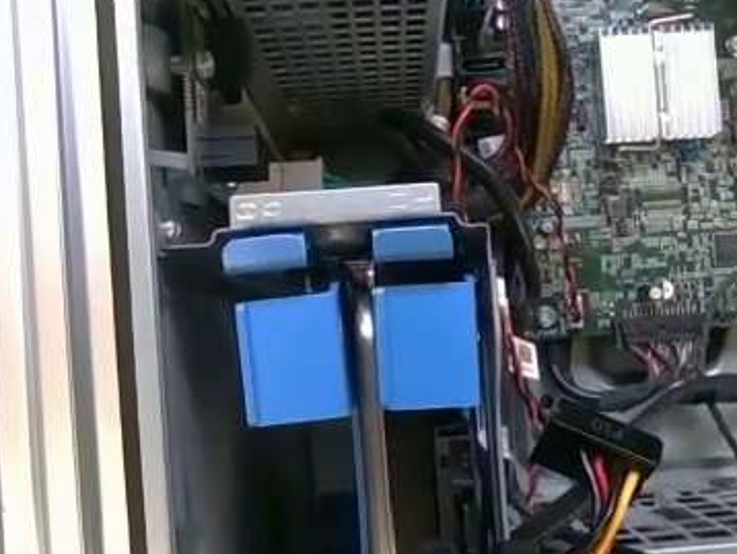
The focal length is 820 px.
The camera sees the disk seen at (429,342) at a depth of 171 millimetres.
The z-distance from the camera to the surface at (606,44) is 312 millimetres.
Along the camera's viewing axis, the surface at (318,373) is 172 millimetres out.
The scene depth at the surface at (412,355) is 171 millimetres.
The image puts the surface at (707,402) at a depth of 298 millimetres.
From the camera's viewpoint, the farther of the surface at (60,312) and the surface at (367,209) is the surface at (60,312).
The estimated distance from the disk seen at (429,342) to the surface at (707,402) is 175 millimetres.
